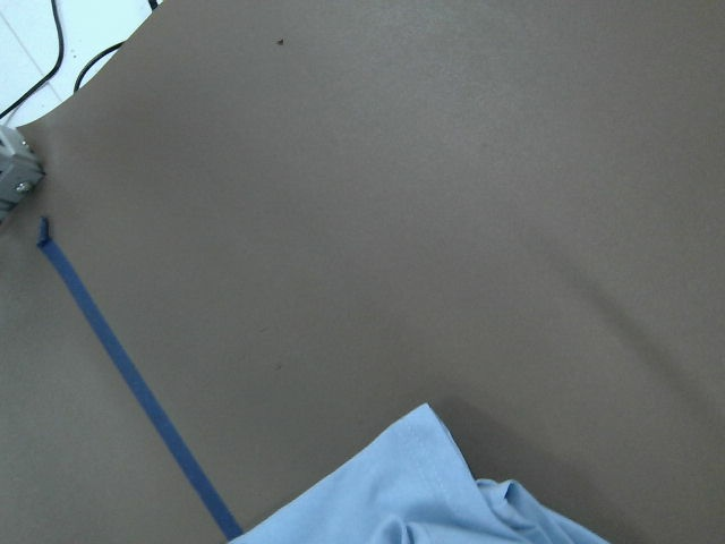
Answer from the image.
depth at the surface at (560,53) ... 0.246 meters
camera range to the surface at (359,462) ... 0.252 meters
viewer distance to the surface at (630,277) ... 0.228 meters
